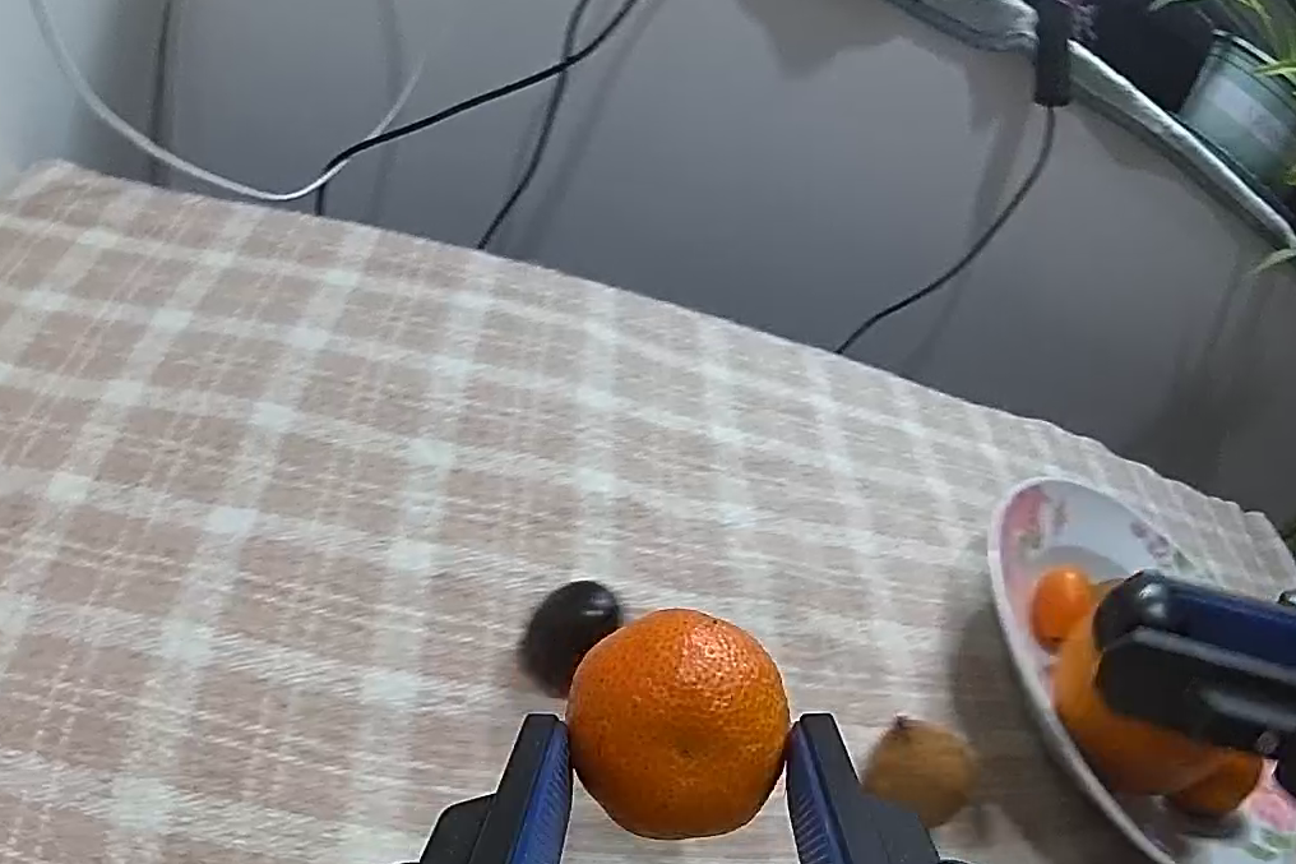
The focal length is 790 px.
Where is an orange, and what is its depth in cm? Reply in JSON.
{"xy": [676, 721], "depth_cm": 11.1}
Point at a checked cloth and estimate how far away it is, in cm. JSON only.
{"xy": [185, 517], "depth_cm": 16.8}
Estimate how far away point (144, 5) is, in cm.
26.9
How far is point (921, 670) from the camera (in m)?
0.237
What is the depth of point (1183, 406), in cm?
60.9
